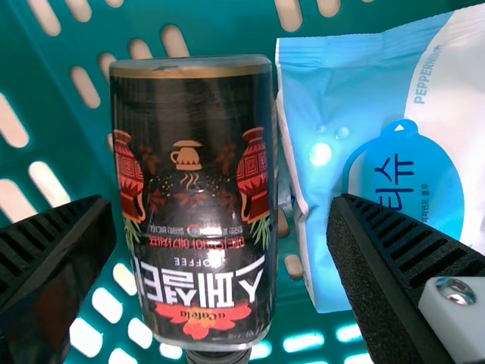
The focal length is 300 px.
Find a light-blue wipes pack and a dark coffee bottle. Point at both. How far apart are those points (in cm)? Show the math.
Light-blue wipes pack: at (318, 114), depth: about 11.2 cm
Dark coffee bottle: at (192, 174), depth: about 9.9 cm
Difference in the image plane: about 5.1 cm
Depth difference = 11.2 - 9.9 = 1.3 cm
Straight-line distance = sqrt(difference in the image plane^2 + depth difference^2) = sqrt(5.1^2 + 1.3^2) = 5.3 cm
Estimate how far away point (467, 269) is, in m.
0.072
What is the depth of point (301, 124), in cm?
11.6
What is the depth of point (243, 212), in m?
0.107
